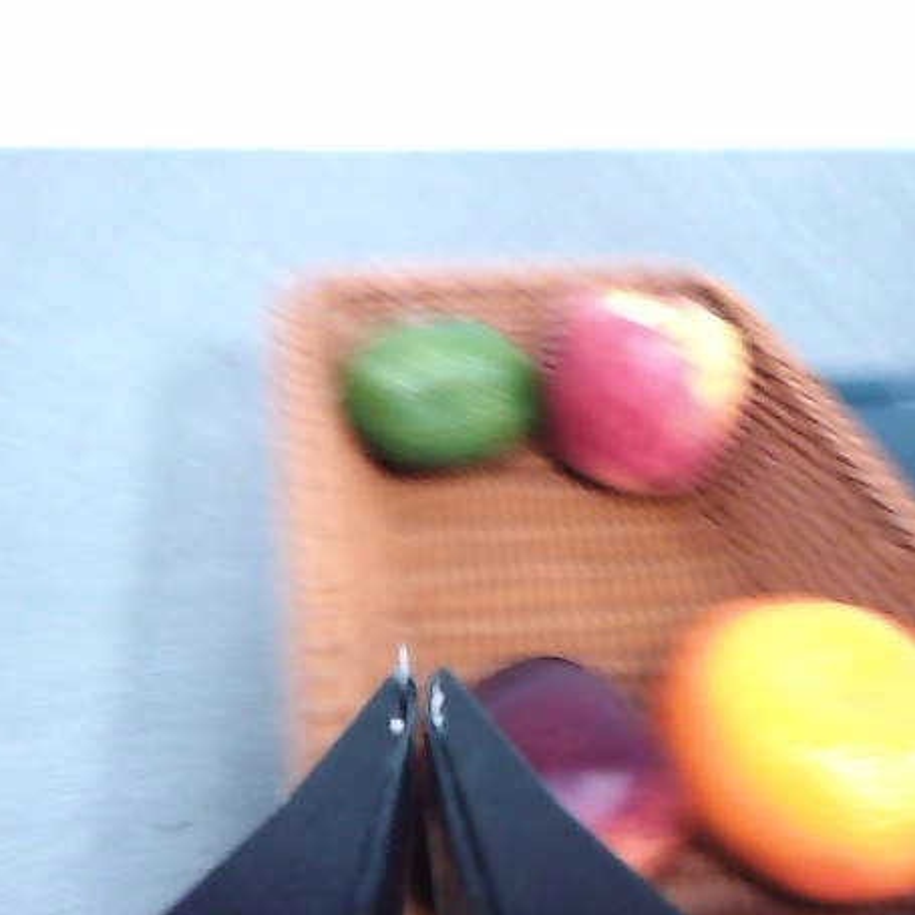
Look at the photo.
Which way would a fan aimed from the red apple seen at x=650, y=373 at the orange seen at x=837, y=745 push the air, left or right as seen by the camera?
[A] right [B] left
A
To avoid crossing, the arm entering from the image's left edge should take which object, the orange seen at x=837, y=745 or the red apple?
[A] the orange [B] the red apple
B
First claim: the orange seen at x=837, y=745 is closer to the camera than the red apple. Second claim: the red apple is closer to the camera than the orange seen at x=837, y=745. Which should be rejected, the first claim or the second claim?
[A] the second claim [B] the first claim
A
